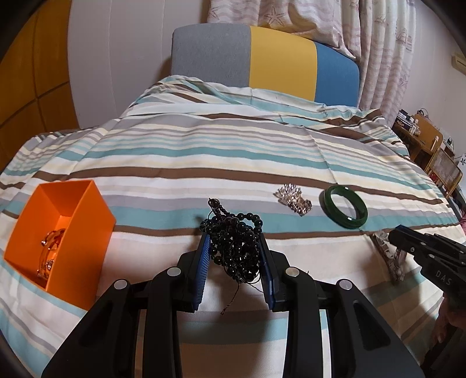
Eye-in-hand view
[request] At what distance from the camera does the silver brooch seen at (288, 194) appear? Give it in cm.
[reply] Approximately 20.8 cm
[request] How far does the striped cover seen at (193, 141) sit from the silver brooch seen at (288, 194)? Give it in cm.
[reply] Approximately 16.8 cm
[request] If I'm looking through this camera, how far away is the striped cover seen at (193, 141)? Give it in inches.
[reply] Approximately 10.7 in
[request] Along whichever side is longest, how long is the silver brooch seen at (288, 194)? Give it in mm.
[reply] Approximately 46 mm
